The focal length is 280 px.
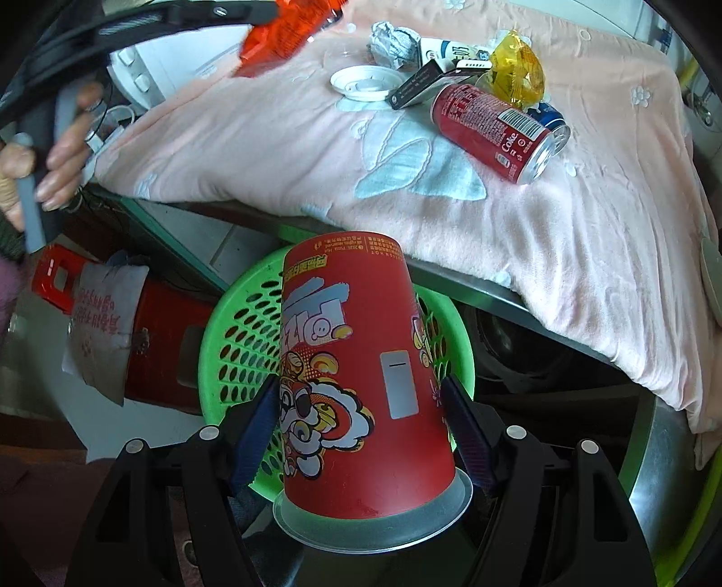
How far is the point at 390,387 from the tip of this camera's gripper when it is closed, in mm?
45

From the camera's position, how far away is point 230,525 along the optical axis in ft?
0.138

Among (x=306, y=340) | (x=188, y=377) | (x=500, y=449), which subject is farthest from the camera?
(x=188, y=377)

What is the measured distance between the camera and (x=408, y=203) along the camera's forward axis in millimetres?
199

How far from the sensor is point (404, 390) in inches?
3.45

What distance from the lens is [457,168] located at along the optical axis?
8.63 inches

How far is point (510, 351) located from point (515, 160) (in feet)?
1.570

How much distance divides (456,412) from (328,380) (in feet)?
0.158

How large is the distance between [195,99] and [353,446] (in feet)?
1.798

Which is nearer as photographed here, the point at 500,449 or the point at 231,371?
the point at 500,449

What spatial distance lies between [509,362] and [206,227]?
30.43 inches

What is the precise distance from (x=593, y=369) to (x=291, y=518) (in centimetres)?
56.1

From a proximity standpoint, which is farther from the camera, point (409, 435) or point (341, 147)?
point (341, 147)

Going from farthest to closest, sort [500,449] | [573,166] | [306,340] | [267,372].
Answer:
1. [267,372]
2. [573,166]
3. [306,340]
4. [500,449]

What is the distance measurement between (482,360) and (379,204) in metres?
0.512

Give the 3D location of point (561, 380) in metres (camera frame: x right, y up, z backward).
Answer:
(0.469, -0.171, -0.506)

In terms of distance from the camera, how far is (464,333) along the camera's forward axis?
0.240 meters

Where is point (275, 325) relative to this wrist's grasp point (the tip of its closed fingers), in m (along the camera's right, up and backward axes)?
(-0.114, 0.011, -0.231)

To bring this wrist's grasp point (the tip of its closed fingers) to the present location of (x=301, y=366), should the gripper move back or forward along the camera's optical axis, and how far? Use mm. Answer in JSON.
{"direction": "back", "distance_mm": 36}

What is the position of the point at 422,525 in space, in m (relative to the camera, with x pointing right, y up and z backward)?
(0.021, -0.072, -0.069)

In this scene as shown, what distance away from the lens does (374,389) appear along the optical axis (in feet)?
0.279

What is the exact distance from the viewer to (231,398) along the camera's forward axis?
0.894 feet

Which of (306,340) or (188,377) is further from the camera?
(188,377)

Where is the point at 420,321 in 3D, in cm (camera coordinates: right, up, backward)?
(2.4, -0.6, -10.9)

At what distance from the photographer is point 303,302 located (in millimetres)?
99

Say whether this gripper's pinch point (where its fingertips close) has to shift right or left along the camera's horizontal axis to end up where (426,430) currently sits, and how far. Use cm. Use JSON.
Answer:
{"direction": "right", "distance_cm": 2.1}

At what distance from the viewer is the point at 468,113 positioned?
0.182 m
